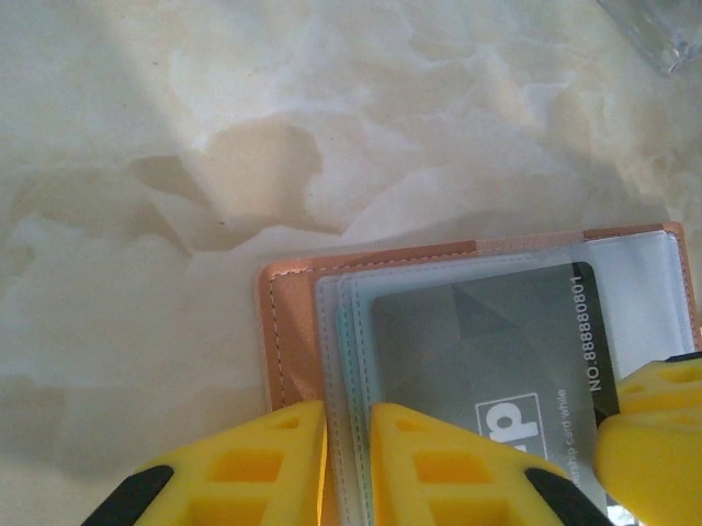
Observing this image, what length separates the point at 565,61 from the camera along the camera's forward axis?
0.14 m

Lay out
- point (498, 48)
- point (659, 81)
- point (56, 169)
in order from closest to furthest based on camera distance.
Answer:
point (56, 169) → point (498, 48) → point (659, 81)

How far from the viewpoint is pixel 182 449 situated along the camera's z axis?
0.07 meters

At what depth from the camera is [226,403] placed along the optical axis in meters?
0.09

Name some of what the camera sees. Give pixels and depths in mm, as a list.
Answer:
- thin grey card [483, 340]: 98 mm

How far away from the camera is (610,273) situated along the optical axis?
0.441ft

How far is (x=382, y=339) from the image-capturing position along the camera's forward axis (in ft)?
0.31

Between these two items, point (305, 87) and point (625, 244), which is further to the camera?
point (625, 244)

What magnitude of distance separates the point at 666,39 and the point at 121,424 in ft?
0.69

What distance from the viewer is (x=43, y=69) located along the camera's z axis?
7.8 cm

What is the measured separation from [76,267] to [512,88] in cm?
12.3

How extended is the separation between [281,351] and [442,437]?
3.8 centimetres

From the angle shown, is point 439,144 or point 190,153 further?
point 439,144

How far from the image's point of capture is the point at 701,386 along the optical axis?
0.10 m

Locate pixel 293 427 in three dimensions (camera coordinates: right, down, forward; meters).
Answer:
(-0.009, 0.029, 0.078)

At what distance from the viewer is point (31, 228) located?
0.251 feet

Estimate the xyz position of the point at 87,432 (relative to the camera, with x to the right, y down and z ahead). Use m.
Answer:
(-0.048, 0.031, 0.079)
